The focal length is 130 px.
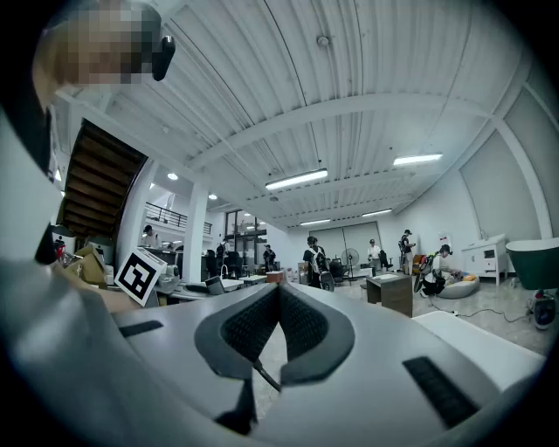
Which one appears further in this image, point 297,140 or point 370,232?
point 370,232

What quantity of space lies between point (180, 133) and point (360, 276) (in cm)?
689.9

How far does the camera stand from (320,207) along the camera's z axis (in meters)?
4.52

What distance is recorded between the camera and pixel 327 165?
95.94 inches

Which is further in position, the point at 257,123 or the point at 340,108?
the point at 257,123

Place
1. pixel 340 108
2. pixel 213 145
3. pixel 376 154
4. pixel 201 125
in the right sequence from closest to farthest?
pixel 340 108 < pixel 201 125 < pixel 213 145 < pixel 376 154

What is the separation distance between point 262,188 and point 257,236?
3194mm

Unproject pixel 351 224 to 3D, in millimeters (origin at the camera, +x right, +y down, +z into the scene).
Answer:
(2773, 171, 4949)

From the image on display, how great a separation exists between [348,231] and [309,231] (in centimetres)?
160.2

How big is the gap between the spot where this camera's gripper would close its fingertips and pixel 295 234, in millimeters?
5605

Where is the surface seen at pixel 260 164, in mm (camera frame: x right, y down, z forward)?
(-396, -1037, 2329)

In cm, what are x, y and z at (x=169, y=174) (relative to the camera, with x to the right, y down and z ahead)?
(-482.7, -199.7, 453.1)

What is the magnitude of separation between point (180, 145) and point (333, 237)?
540.9 centimetres

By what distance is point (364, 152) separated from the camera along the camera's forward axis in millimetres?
2056

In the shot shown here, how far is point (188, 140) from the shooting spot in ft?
5.17

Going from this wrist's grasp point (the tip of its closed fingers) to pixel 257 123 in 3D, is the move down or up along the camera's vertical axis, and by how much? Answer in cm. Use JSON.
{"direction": "up", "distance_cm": 135.2}

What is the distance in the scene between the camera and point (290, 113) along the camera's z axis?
4.458ft

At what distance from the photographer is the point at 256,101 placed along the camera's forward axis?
4.041 feet

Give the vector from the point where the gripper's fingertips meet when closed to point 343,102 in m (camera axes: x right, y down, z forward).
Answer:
(0.726, -1.435, 1.054)

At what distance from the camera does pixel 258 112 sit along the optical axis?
137.1 cm

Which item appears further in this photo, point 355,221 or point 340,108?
point 355,221

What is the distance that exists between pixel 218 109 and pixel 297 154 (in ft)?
4.54

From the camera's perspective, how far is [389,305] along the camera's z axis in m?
1.27

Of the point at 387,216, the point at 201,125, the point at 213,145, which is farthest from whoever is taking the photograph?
the point at 387,216

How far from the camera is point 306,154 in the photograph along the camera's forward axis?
7.089ft

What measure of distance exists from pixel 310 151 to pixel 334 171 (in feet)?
2.82

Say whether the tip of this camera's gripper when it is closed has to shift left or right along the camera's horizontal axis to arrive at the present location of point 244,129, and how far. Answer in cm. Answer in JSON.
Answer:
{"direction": "left", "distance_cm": 50.1}
